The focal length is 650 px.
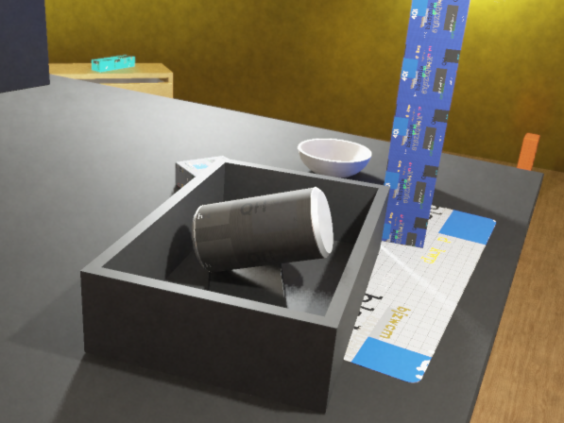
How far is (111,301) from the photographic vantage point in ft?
1.63

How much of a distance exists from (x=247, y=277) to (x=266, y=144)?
46.9 centimetres

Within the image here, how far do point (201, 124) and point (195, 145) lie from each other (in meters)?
0.13

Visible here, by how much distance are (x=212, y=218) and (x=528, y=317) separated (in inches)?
73.58

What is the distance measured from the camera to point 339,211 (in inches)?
28.84

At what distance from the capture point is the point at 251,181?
29.48 inches

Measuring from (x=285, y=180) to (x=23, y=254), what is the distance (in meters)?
0.29

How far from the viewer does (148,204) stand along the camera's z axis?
0.81 meters

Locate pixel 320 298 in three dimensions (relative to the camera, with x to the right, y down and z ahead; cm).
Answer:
(3.7, 8.4, 62.5)

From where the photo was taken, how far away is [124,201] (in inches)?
31.94

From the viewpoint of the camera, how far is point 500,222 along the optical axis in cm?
84.7

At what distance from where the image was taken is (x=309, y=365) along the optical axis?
1.534ft

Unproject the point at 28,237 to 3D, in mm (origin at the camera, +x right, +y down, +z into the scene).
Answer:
(-275, 28, 701)

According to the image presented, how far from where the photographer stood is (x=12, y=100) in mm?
1198

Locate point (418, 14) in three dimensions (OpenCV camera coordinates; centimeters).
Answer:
(13.7, -19.9, 66.2)

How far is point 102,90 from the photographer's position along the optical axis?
1322 millimetres
